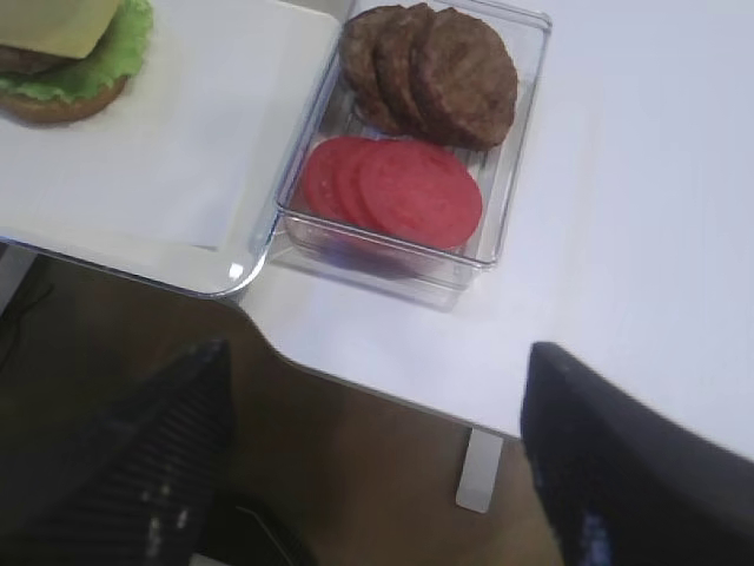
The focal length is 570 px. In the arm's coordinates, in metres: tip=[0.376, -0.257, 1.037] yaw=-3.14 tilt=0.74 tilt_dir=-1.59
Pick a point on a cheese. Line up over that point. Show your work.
Cheese: at (66, 28)
Going straight down, the gripper lands at: (361, 473)
Error right in the picture: about -0.189 m
Error up in the picture: about 0.243 m
Picture right, in the arm's axes = (cos(yaw), sin(yaw)) = (cos(-3.14), sin(-3.14)) = (-1.000, -0.002)
Picture up, in the arm's axes = (-sin(yaw), cos(yaw)) = (0.002, -1.000)
Move = error right * picture right + error up * picture up = -0.189 * (-1.000, -0.002) + 0.243 * (0.002, -1.000) = (0.189, -0.243) m
New position = tip + move = (0.376, -0.257) + (0.189, -0.243) = (0.565, -0.500) m
Length of the move = sqrt(0.189^2 + (-0.243)^2) = 0.308 m
Already lined up (within 0.02 m)? 0.308 >= 0.02, so no
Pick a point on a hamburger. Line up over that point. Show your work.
Hamburger: at (79, 65)
Going straight down, the gripper lands at: (361, 473)
Error right in the picture: about -0.188 m
Error up in the picture: about 0.232 m
Picture right, in the arm's axes = (cos(yaw), sin(yaw)) = (cos(-3.14), sin(-3.14)) = (-1.000, -0.002)
Picture up, in the arm's axes = (-sin(yaw), cos(yaw)) = (0.002, -1.000)
Move = error right * picture right + error up * picture up = -0.188 * (-1.000, -0.002) + 0.232 * (0.002, -1.000) = (0.188, -0.232) m
New position = tip + move = (0.376, -0.257) + (0.188, -0.232) = (0.564, -0.489) m
Length of the move = sqrt(0.188^2 + (-0.232)^2) = 0.299 m
Already lined up (within 0.02 m)? 0.299 >= 0.02, so no
